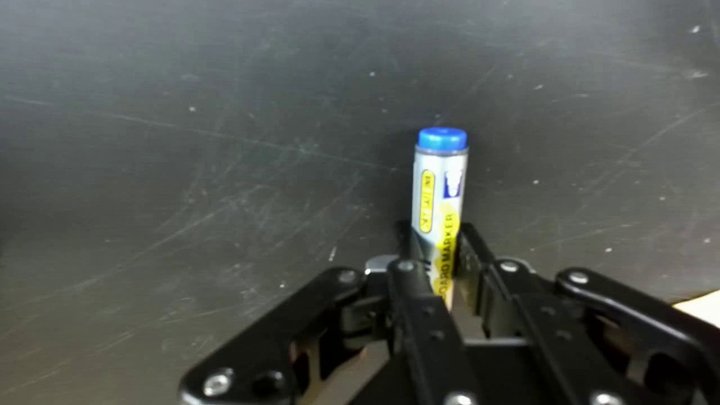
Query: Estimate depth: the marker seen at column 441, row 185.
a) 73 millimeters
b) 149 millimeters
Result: b)
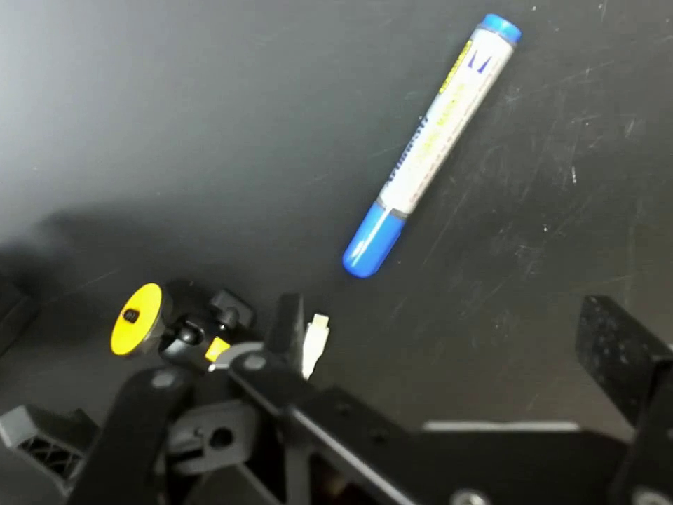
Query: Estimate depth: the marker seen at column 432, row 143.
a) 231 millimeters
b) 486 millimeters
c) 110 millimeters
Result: a)
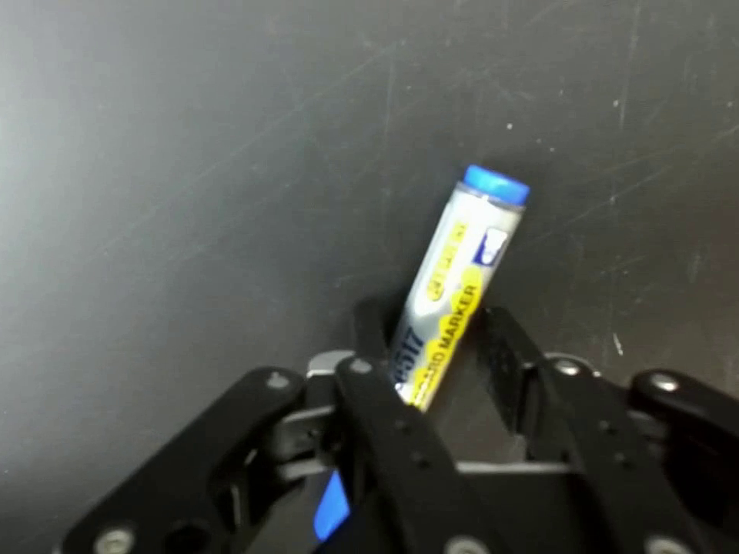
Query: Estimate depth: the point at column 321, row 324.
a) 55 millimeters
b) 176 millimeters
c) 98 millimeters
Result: b)
